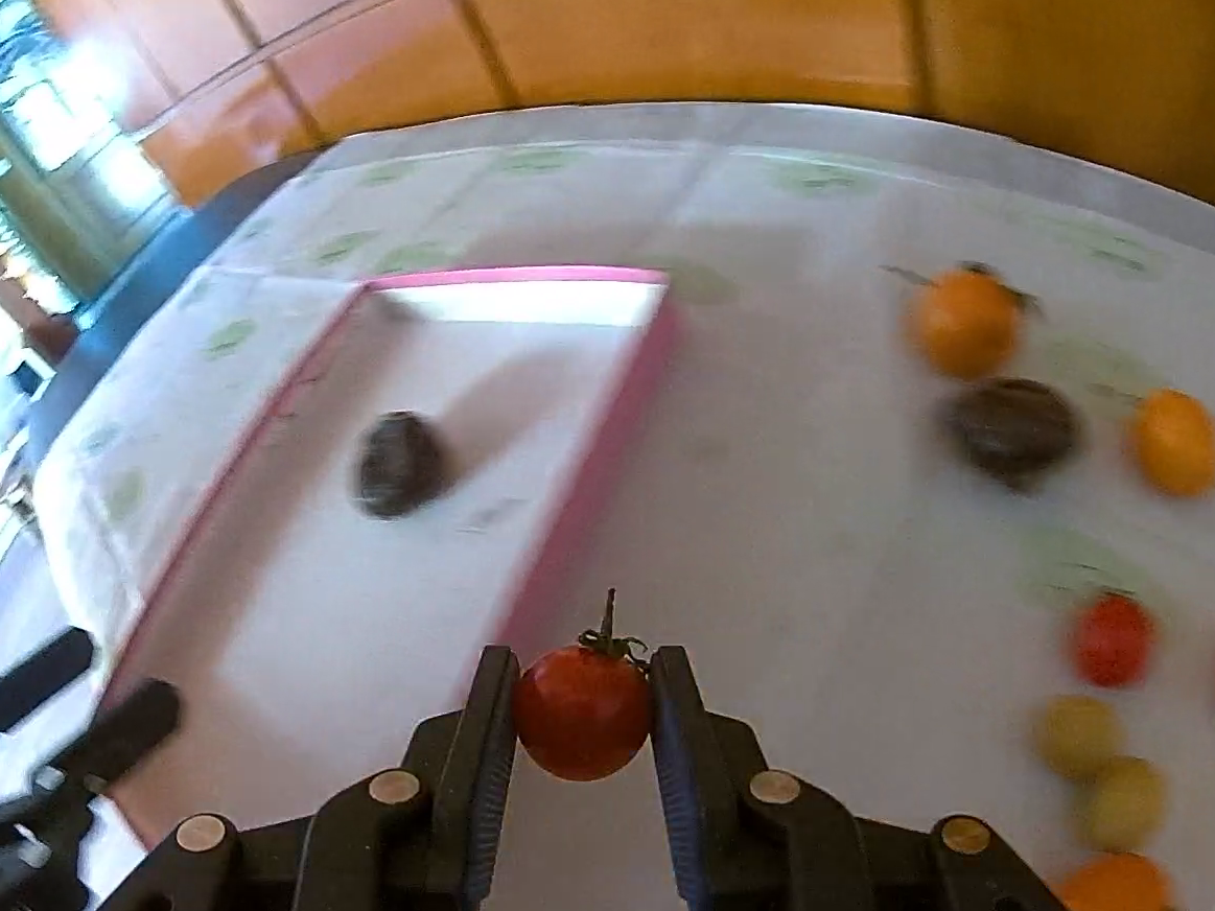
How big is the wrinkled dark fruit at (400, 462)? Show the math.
Actual size ≈ 4.2 cm
Edge pixels: (400, 412), (400, 515)
Size in pixels = 515 - 412 = 103 px
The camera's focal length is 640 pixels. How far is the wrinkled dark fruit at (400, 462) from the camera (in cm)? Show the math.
Depth = focal length · actual size / size in pixels = 640 · 4.2 / 103 = 26.1 cm
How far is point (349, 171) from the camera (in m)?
0.569
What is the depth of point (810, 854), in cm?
6.5
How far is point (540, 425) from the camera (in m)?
0.263
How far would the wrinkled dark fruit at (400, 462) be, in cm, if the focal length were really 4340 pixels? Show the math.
Depth = focal length · actual size / size in pixels = 4340 · 4.2 / 103 = 177.0 cm
